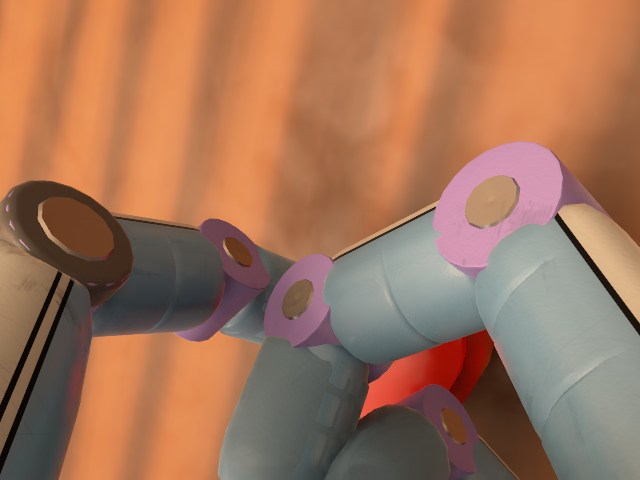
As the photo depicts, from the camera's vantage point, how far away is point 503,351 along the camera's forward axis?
77mm

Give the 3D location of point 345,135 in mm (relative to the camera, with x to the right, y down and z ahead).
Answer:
(8, -33, 190)

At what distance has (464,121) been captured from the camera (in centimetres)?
17.5

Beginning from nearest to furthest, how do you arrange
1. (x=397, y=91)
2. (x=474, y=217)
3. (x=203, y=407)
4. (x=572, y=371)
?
(x=572, y=371) < (x=474, y=217) < (x=397, y=91) < (x=203, y=407)

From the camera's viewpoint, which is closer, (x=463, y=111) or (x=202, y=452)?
(x=463, y=111)

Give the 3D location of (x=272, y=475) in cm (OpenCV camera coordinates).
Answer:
(-0.8, 3.9, 9.9)

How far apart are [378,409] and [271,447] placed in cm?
3.2

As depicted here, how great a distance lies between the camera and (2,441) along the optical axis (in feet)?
0.20

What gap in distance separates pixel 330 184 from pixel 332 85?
3.1 centimetres

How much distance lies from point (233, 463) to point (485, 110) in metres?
0.12

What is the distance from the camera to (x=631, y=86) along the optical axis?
157mm

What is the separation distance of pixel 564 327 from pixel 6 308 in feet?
0.22

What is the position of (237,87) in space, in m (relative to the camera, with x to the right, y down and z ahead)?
(-0.028, -0.052, 0.204)

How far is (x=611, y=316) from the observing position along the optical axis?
0.216 feet

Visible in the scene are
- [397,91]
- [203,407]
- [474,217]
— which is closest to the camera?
[474,217]

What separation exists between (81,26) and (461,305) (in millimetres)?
202

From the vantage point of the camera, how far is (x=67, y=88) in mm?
235

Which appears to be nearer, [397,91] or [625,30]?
[625,30]

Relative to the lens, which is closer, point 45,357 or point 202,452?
point 45,357

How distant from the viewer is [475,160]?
9.4 centimetres

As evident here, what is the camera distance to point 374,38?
184 millimetres

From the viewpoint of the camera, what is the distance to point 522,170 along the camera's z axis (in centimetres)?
8.6

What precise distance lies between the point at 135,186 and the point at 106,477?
0.12 metres
